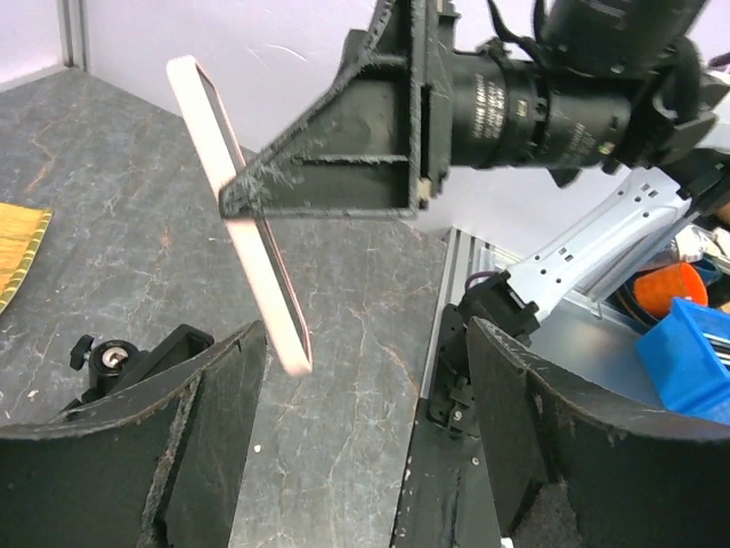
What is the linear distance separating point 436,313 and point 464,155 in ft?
1.48

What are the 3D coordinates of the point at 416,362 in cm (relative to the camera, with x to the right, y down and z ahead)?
(5.8, 11.2, 58.0)

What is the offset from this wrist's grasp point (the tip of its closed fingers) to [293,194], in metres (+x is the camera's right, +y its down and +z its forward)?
(-0.030, -0.052, 0.035)

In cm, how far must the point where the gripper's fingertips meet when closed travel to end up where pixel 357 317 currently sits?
44.7

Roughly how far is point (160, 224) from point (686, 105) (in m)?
0.56

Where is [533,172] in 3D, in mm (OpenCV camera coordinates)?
(267, -170, 738)

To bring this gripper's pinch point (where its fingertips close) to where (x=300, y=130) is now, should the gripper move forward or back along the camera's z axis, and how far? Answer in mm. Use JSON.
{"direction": "forward", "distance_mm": 31}

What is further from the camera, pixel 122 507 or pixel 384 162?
pixel 384 162

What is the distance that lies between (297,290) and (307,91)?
1.133 feet

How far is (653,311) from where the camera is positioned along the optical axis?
799 mm

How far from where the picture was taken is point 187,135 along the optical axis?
2.391 ft

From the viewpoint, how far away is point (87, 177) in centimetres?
58.6

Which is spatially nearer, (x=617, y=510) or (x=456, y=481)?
(x=617, y=510)

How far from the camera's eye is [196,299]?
52.2 centimetres

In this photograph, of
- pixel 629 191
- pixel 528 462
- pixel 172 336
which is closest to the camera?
pixel 528 462

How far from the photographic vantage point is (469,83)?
0.21m

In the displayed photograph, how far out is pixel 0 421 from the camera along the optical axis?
36.9 centimetres

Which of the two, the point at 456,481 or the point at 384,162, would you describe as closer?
the point at 384,162

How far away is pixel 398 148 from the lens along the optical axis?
0.19 metres

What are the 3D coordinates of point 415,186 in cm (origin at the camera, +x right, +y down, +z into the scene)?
(1.8, -3.6, 18.0)

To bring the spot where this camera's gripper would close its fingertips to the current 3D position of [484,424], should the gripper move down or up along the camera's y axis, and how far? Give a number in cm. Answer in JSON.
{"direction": "down", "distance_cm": 2.4}

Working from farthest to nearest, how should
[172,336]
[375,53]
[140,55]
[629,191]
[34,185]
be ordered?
[140,55] → [34,185] → [629,191] → [172,336] → [375,53]

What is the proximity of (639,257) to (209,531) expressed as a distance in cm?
82.2

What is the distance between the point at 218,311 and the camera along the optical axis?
20.54 inches

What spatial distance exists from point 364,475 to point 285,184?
0.36 metres

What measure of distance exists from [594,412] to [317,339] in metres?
0.49

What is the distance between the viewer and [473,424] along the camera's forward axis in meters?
0.53
